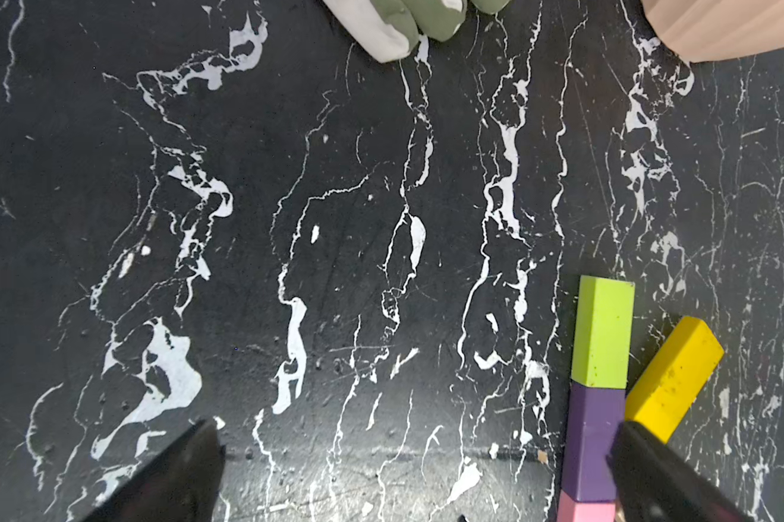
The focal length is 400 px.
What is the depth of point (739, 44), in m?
0.244
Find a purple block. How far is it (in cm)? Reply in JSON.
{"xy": [595, 418], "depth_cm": 23.3}
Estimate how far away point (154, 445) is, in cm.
17.8
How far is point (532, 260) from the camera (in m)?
0.242
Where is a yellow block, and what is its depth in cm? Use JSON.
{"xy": [670, 383], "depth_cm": 25.3}
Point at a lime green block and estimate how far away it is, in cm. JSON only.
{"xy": [603, 326], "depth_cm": 23.8}
